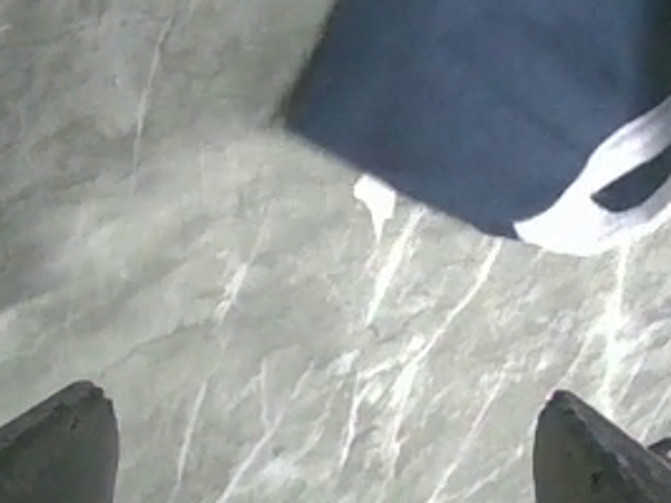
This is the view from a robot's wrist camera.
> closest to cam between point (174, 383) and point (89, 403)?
point (89, 403)
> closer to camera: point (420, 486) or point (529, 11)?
point (529, 11)
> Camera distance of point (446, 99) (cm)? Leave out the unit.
18.9
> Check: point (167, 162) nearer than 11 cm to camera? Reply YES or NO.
NO
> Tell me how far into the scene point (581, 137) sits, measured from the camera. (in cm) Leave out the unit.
21.5
